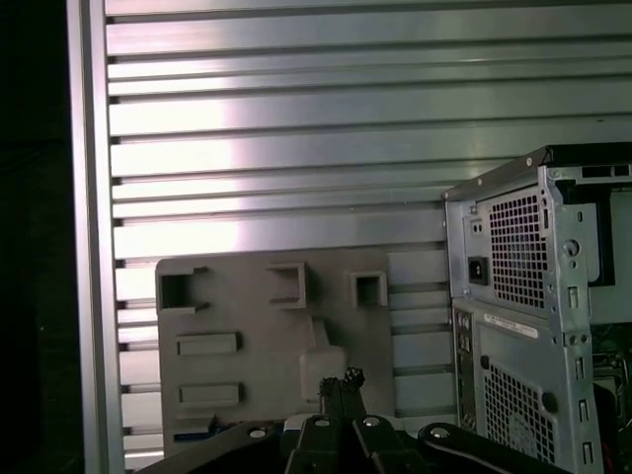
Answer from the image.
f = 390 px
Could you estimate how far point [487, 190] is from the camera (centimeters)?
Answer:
30.4 centimeters.
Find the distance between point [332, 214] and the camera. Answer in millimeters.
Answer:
379 millimeters.
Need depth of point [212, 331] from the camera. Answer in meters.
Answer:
0.366 meters.
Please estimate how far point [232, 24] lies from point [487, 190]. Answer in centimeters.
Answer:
28.9 centimeters.
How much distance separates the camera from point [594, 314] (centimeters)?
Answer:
22.1 centimeters.
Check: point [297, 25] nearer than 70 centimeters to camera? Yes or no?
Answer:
Yes.
